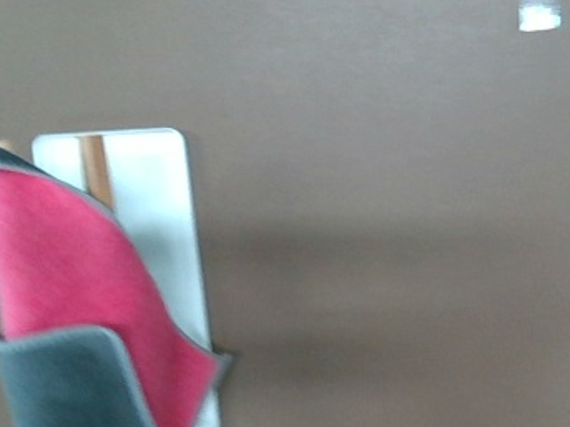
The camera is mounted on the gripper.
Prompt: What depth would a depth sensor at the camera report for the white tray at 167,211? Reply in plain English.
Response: Around 48.8 cm.

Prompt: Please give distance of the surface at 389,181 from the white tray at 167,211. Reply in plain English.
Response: Best guess: 16.5 cm.

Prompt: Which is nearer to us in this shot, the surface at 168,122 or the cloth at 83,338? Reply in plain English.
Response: It's the cloth at 83,338.

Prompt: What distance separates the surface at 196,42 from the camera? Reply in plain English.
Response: Close to 47.0 cm.

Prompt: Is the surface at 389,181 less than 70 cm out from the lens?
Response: Yes.

